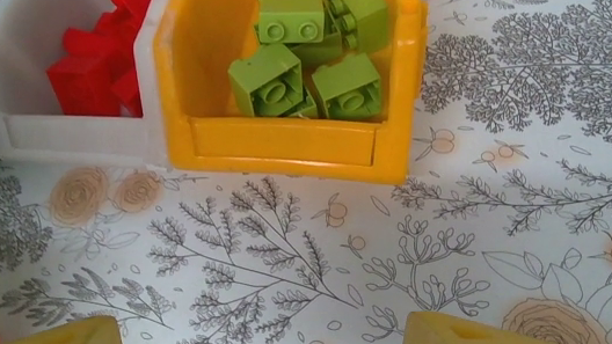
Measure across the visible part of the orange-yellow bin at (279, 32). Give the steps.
Real size: about 12.2 cm
Edges: (158, 31), (426, 34)
Apparent size = sqrt((426 - 158)^2 + (34 - 31)^2) = 268 px
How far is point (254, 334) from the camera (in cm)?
21.6
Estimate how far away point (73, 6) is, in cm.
31.8
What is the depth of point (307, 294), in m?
0.219
